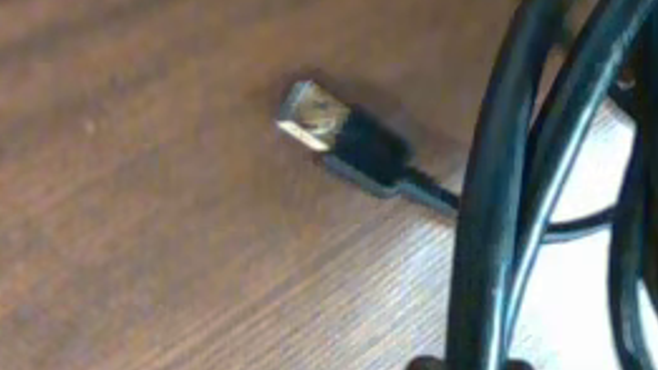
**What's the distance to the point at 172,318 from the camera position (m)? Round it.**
0.19m

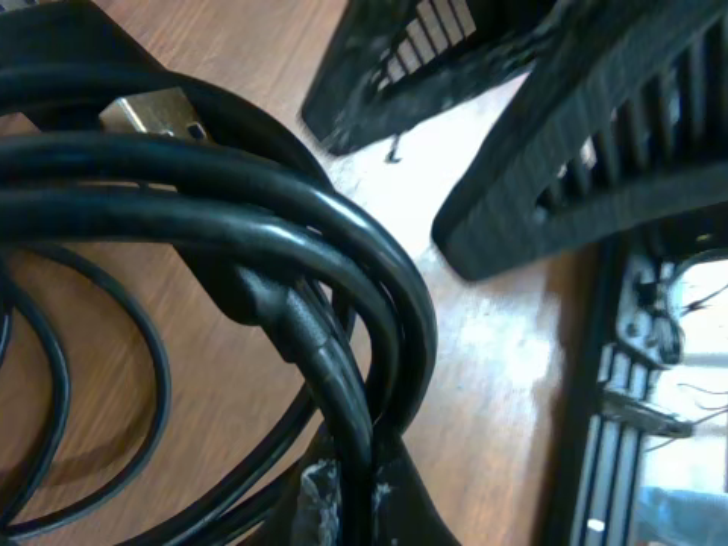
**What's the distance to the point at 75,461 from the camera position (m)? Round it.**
0.18m

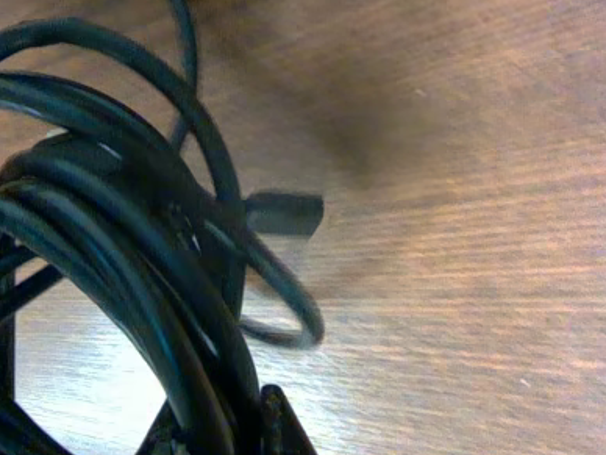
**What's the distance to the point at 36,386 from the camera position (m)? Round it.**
0.28m

